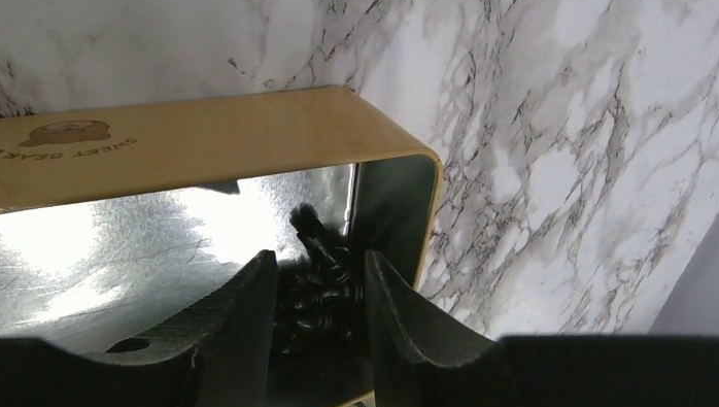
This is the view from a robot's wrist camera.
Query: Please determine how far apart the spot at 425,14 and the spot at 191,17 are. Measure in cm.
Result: Around 8.1 centimeters.
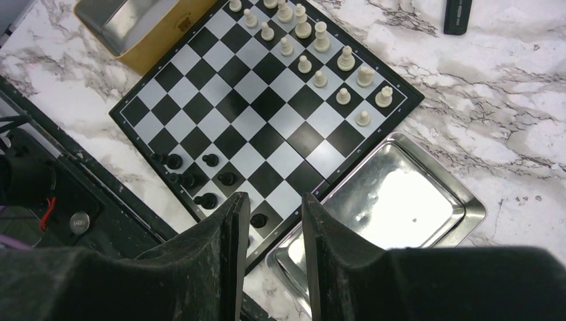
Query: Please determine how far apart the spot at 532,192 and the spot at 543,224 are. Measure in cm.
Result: Around 3.3 centimeters.
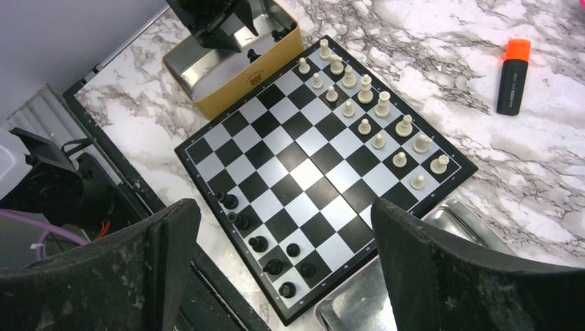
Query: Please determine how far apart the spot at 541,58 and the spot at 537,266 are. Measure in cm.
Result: Around 45.4 centimeters.
